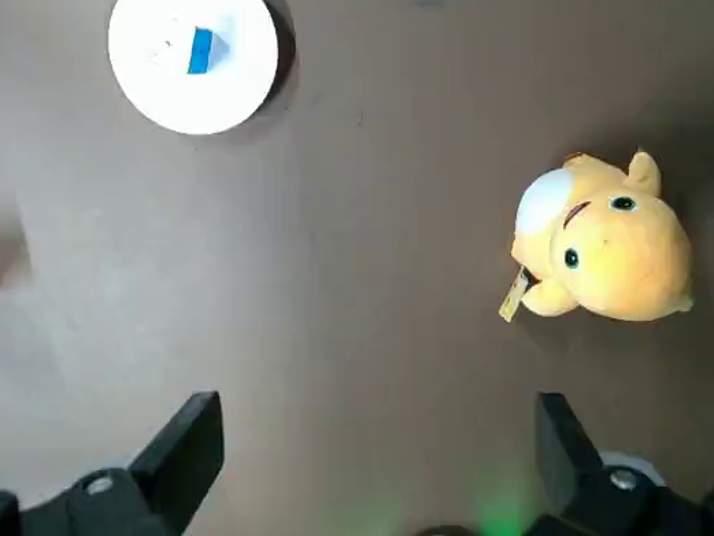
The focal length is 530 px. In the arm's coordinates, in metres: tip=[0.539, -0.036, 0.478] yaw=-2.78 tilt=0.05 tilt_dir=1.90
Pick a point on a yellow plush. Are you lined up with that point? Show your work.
Yellow plush: pixel (605, 247)
Spot straight below the gripper: (407, 188)
Gap right in the picture ≈ 0.155 m
Gap up in the picture ≈ -0.019 m
Picture right, in the arm's axes = (cos(yaw), sin(yaw)) = (cos(-2.78), sin(-2.78)) = (-0.935, -0.354)
Picture up, in the arm's axes = (-sin(yaw), cos(yaw)) = (0.354, -0.935)
Move = gap right * picture right + gap up * picture up = 0.155 * (-0.935, -0.354) + (-0.019) * (0.354, -0.935) = (-0.152, -0.037) m
Goal = tip + move = (0.539, -0.036) + (-0.152, -0.037) = (0.387, -0.073) m
Length of the move = sqrt((-0.152)^2 + (-0.037)^2) = 0.156 m
Lined up (within 0.02 m)? 0.156 >= 0.02, so no
